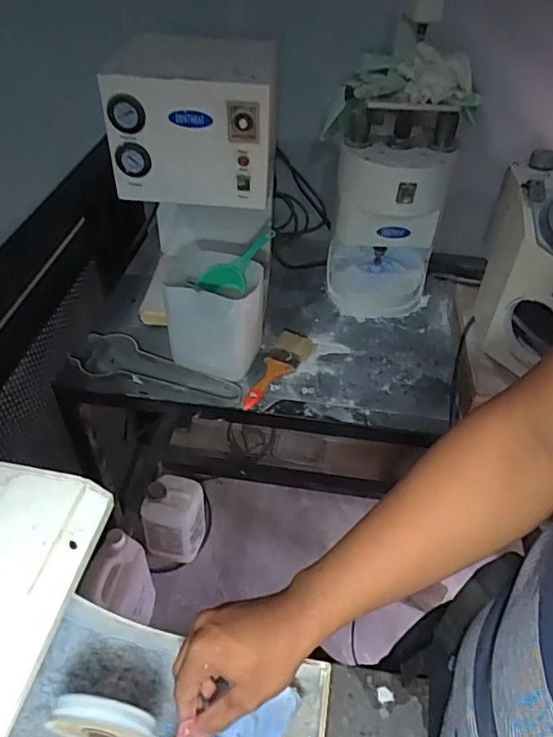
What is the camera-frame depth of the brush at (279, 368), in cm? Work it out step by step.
Edges: (242, 408), (312, 342)
Physical size across the line of sight ≈ 17.2 cm
Size in pixels = √((312 − 242)² + (408 − 342)²) = 96 px
Focal length ≈ 540 px
Depth = focal length × physical size ÷ size in pixels = 540 × 17.2 ÷ 96 = 96.8 cm
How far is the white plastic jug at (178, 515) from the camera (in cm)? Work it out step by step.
Edges: (171, 474), (171, 566)
Physical size across the line of sight ≈ 24.3 cm
Size in pixels = 566 − 474 = 92 px
Depth = focal length × physical size ÷ size in pixels = 540 × 24.3 ÷ 92 = 142.6 cm
